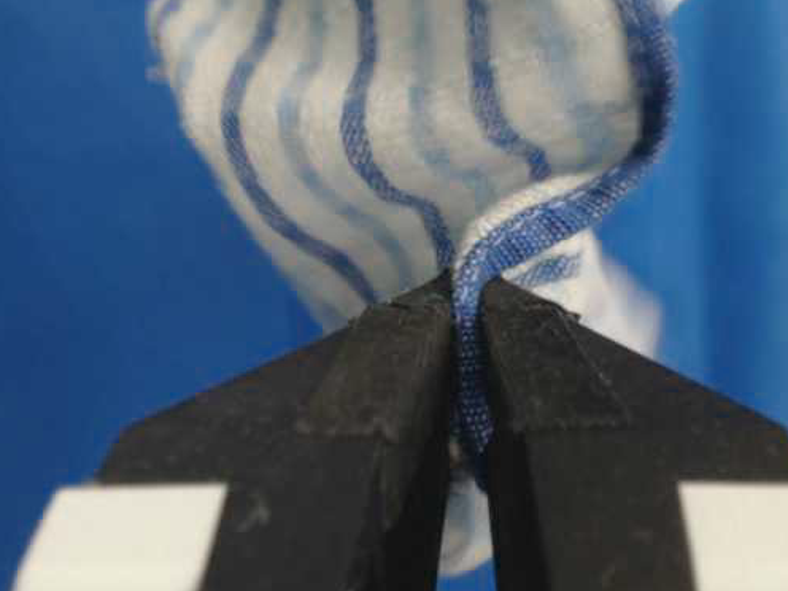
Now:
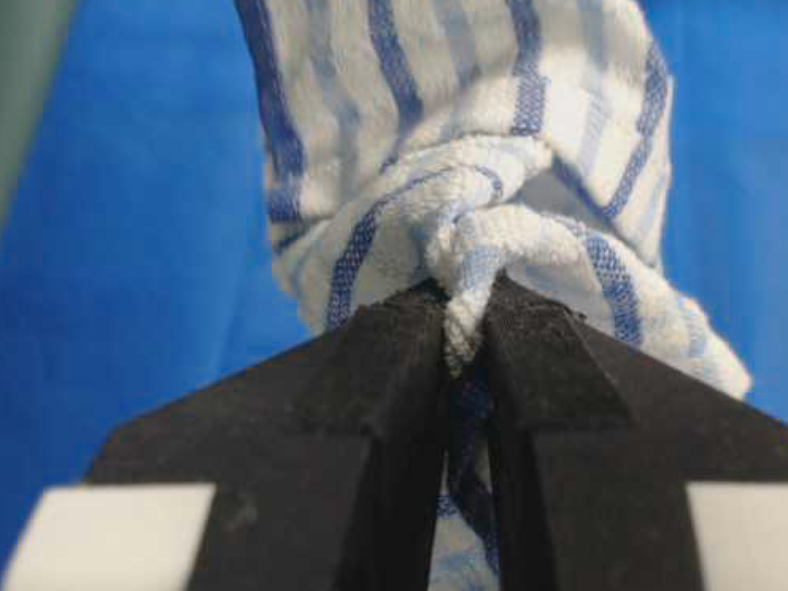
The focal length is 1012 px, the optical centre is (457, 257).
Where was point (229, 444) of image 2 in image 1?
on the gripper
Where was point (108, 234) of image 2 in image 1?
out of view
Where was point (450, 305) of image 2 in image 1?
moved
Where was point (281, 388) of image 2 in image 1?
on the gripper
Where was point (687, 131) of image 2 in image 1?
out of view
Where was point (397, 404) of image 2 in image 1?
on the gripper
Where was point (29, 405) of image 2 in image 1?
out of view
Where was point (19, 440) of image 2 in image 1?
out of view
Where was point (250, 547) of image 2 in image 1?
on the gripper
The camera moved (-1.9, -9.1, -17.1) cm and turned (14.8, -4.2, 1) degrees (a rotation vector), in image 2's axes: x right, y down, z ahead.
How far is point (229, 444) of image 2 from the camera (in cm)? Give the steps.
In image 1: it moves with the camera, so can't triangulate
Depth by eye ≈ 9.1 cm
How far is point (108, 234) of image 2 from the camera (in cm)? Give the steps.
In image 1: out of view, so can't triangulate
Depth by eye ≈ 63.7 cm
